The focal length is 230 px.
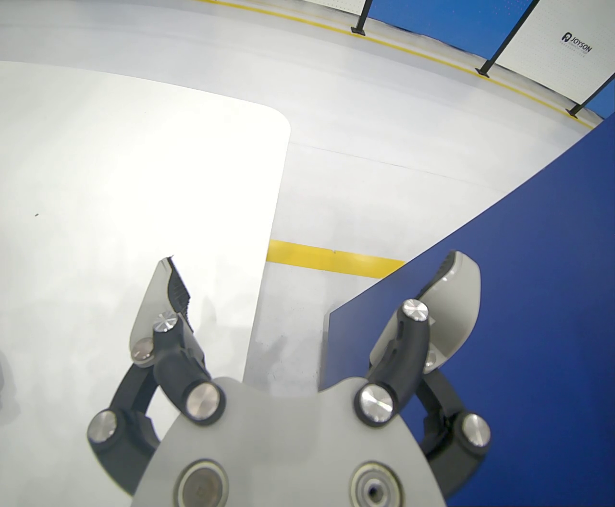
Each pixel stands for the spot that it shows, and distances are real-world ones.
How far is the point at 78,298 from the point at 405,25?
2.996 m

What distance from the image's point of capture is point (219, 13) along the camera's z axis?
5.608 feet

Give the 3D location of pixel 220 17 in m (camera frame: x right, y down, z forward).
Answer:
(-0.639, -1.766, 1.684)

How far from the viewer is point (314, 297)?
785 mm

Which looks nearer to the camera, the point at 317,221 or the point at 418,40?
the point at 317,221

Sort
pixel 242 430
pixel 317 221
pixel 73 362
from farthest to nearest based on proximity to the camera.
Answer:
1. pixel 317 221
2. pixel 73 362
3. pixel 242 430

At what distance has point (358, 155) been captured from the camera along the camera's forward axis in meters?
1.191

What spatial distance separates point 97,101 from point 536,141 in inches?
105.56

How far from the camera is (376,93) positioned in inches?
60.14

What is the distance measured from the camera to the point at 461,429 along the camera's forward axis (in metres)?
0.064

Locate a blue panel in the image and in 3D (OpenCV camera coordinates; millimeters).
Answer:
(504, 240), at (192, -2, 208)

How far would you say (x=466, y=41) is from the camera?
2.012 meters

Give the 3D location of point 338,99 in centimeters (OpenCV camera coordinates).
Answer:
(22.1, -89.5, 140.6)

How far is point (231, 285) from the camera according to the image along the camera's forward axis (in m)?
0.217

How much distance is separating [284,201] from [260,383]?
0.652 metres

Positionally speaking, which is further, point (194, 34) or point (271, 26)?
point (271, 26)

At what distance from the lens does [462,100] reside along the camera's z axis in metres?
1.753

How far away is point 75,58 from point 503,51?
3484 millimetres
